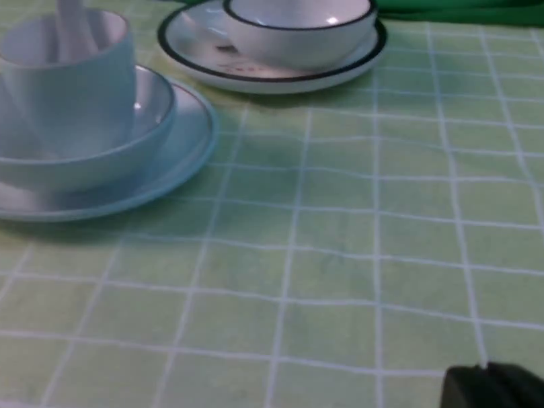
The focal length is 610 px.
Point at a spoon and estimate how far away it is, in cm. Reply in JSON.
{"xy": [76, 44], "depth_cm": 35.8}
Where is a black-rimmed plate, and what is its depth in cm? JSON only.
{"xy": [199, 51], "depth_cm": 51.2}
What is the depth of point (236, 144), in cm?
41.9
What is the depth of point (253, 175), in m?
0.393
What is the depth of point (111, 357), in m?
0.282
